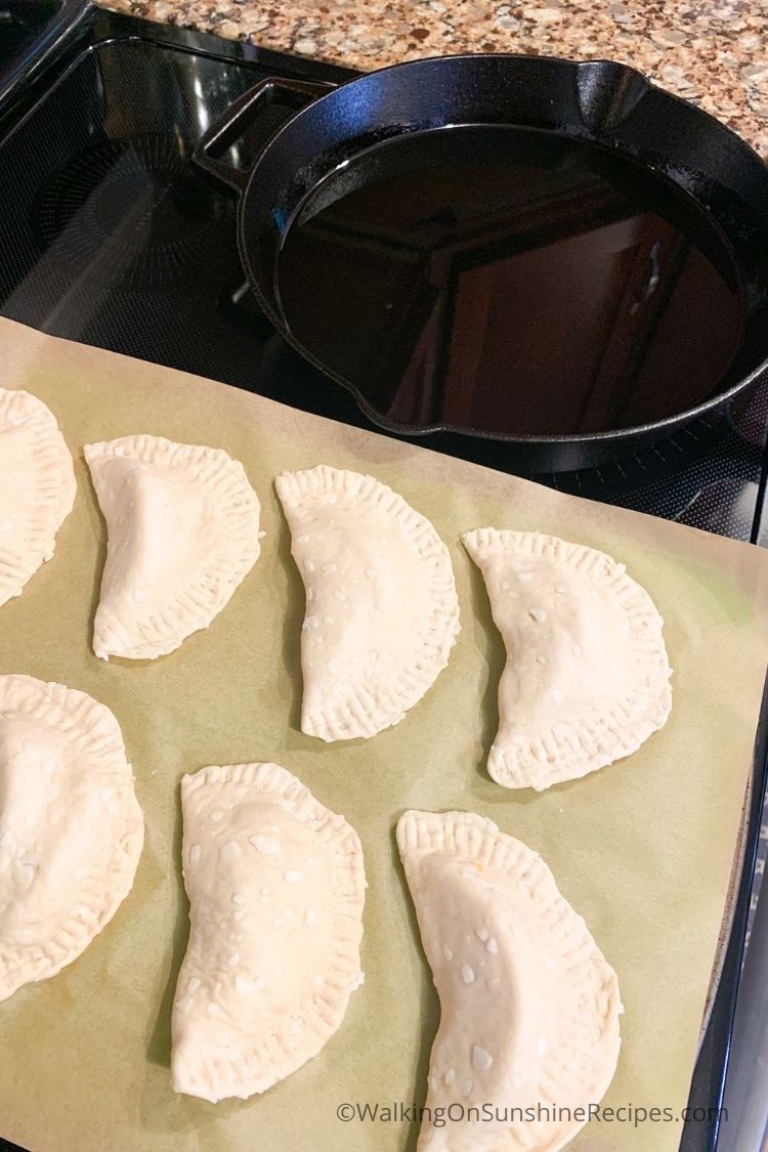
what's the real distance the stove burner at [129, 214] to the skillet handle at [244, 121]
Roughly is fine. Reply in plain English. 91 millimeters or so.
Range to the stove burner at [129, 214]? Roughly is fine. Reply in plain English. Its depth is about 827 millimeters.
